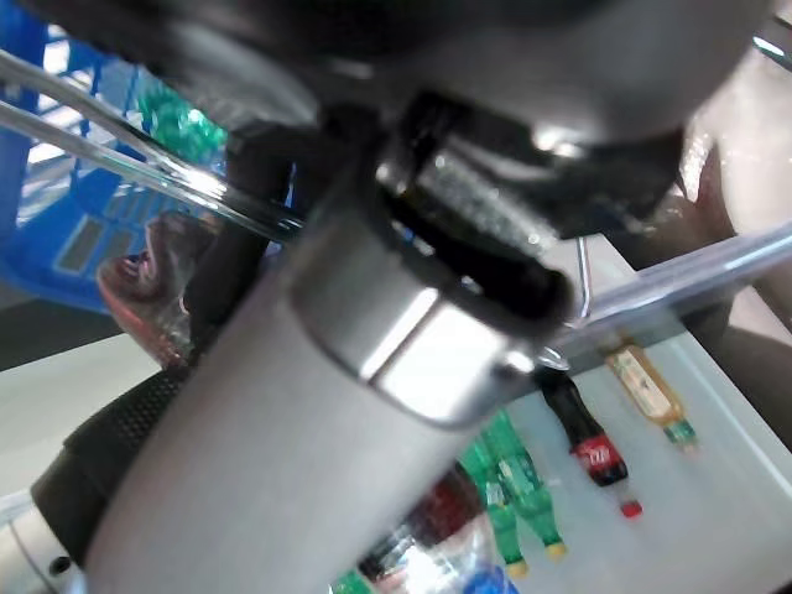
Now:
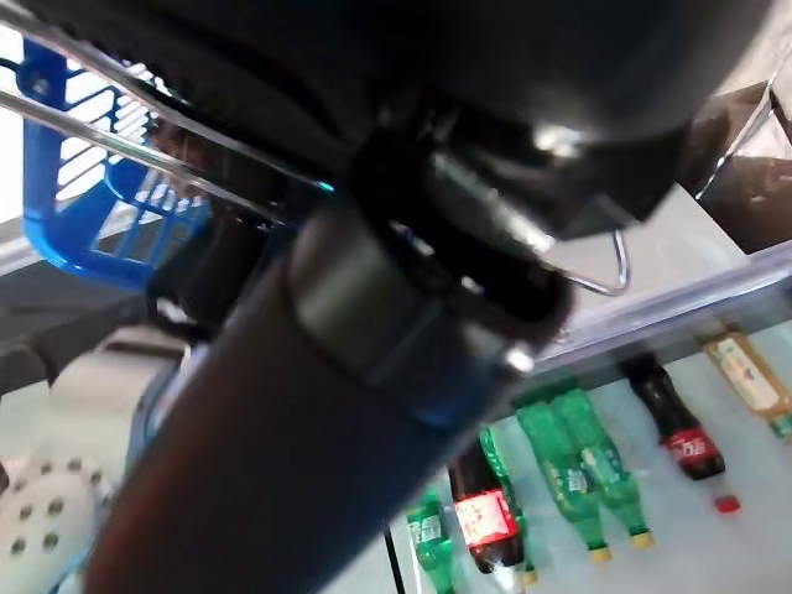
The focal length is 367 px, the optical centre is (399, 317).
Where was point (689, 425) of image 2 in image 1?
[595, 432]
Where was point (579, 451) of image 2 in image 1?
[497, 463]
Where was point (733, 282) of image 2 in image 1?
[627, 296]
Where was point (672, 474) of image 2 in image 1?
[581, 482]
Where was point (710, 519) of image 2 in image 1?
[616, 523]
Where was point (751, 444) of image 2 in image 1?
[649, 450]
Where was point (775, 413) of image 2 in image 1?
[668, 420]
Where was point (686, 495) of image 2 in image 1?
[594, 502]
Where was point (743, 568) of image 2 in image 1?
[647, 571]
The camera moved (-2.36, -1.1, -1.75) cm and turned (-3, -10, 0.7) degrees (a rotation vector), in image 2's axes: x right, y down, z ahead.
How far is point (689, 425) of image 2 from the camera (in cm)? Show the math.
In image 1: (595, 432)
Lens distortion: small
With the camera's turn undone = (595, 432) rotated by (3, 10, -0.7) degrees = (684, 421)
Disparity in x = 684 - 689 = -5 px, too small to triangulate
Estimated depth ≈ 52.3 cm
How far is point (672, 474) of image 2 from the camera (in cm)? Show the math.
In image 1: (581, 482)
Lens distortion: small
With the camera's turn undone = (581, 482) rotated by (3, 10, -0.7) degrees = (666, 473)
Disparity in x = 666 - 672 = -6 px, too small to triangulate
Estimated depth ≈ 53.3 cm
